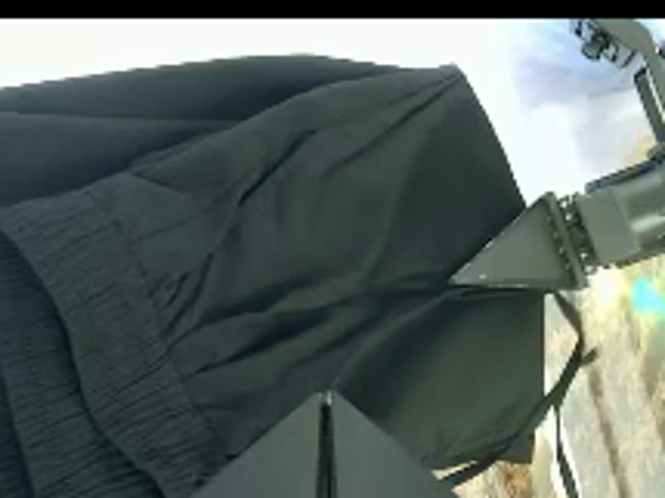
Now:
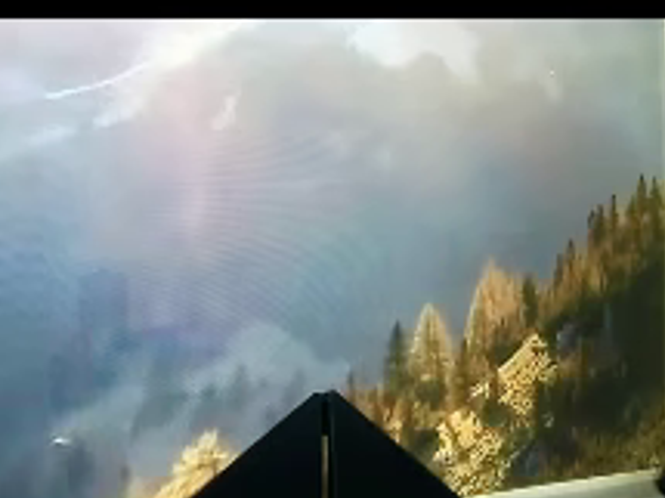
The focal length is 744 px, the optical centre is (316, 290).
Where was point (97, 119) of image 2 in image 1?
out of view
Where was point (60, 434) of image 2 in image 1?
out of view
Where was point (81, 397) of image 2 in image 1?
out of view
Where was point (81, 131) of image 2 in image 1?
out of view
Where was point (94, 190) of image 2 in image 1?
out of view
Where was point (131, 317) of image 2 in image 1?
out of view
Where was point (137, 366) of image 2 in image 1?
out of view
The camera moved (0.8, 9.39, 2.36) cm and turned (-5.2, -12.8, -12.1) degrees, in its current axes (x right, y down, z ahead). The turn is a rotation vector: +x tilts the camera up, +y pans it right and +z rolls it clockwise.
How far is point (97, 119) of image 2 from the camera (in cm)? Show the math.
Same point in image 1: out of view, so can't triangulate
Depth by eye ≈ 35.3 cm
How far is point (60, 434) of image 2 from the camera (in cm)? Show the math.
Same point in image 1: out of view, so can't triangulate
Depth by eye ≈ 34.7 cm
